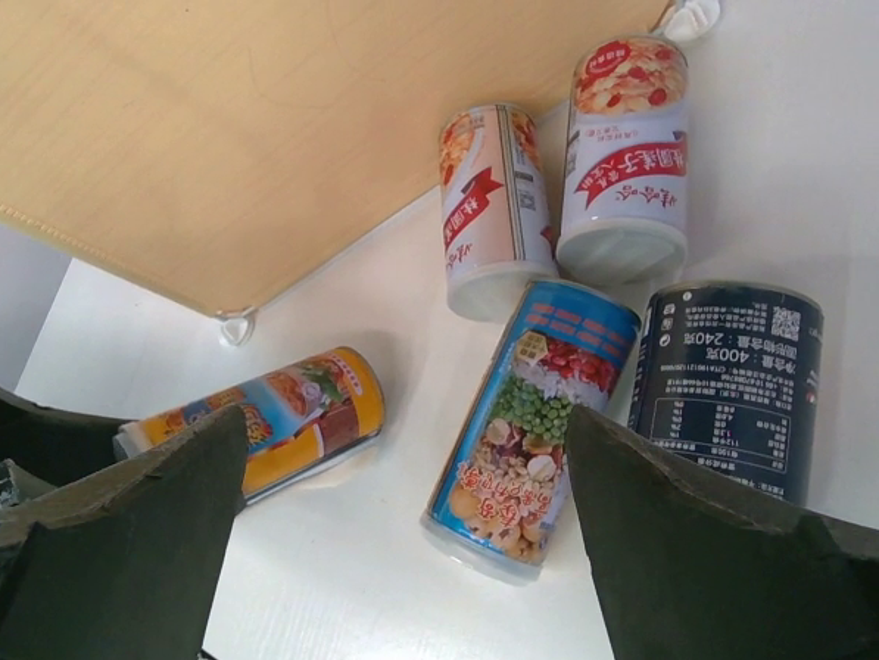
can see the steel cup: no
